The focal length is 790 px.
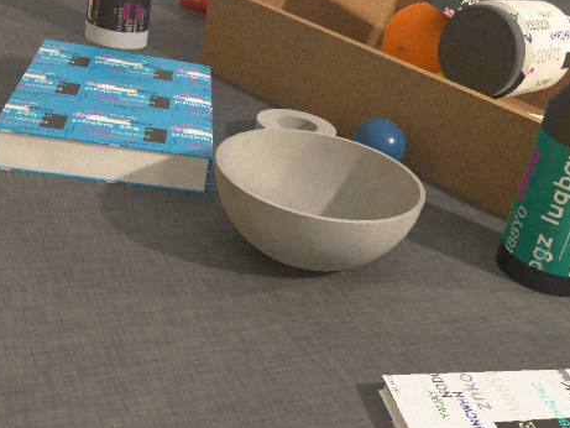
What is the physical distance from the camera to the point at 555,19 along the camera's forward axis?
68.3 cm

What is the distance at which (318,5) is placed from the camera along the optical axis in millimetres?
822

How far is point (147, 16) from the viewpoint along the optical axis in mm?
754

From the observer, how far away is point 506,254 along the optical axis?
0.490 m

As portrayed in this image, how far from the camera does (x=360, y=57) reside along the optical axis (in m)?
0.627

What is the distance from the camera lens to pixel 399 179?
1.594ft

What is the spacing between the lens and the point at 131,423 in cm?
32.4

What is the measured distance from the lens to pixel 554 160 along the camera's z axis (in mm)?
450
